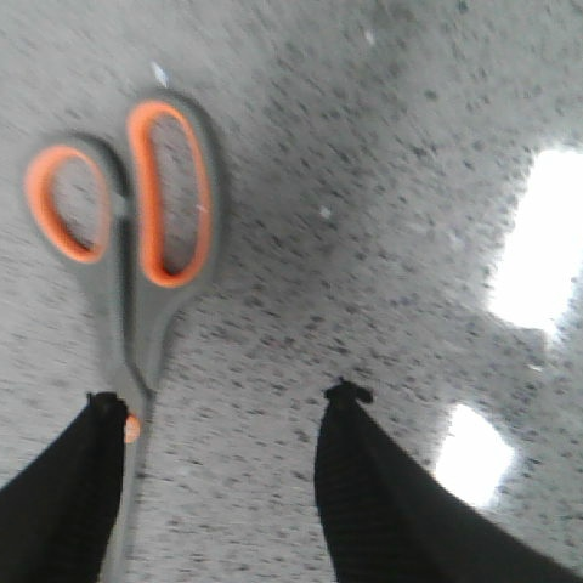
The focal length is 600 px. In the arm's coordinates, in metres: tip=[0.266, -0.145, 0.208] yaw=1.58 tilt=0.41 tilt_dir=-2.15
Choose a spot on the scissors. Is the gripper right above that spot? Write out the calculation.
Scissors: pixel (134, 294)
Where the gripper would land: (308, 335)
Error right in the picture ~ -0.061 m
Error up in the picture ~ 0.010 m
Picture right, in the arm's axes = (cos(yaw), sin(yaw)) = (cos(1.58), sin(1.58)) = (-0.009, 1.000)
Picture up, in the arm's axes = (-sin(yaw), cos(yaw)) = (-1.000, -0.009)
Move = error right * picture right + error up * picture up = -0.061 * (-0.009, 1.000) + 0.010 * (-1.000, -0.009) = (-0.009, -0.061) m
Goal = tip + move = (0.266, -0.145) + (-0.009, -0.061) = (0.257, -0.206) m
Distance to move = sqrt((-0.009)**2 + (-0.061)**2) = 0.062 m
Lined up (within 0.02 m)? 0.062 >= 0.02, so no
